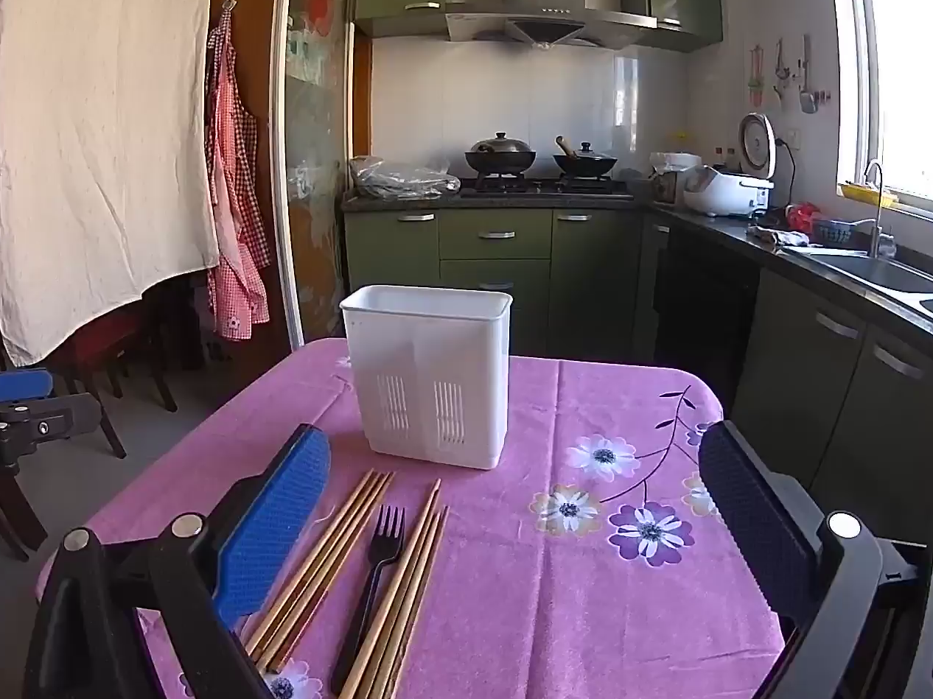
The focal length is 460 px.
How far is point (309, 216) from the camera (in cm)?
148.2
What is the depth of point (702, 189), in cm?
149.7
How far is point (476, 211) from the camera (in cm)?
184.4
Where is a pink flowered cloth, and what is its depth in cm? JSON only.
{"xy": [586, 614], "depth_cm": 25.7}
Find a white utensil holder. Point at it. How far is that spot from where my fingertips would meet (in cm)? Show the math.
Where the fingertips would meet: pixel (511, 430), depth ≈ 12.9 cm
White utensil holder: pixel (432, 378), depth ≈ 37.9 cm
Ahead = object depth - fingertip depth = 37.9 - 12.9 = 25.0 cm
Right of the fingertips ≈ -6.5 cm
Down from the fingertips ≈ 2.6 cm
Straight-line distance = sqrt(ahead^2 + right^2 + down^2) = sqrt(25.0^2 + (-6.5)^2 + 2.6^2) = 26.0 cm
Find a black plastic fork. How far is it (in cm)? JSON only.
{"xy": [372, 578], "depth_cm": 27.7}
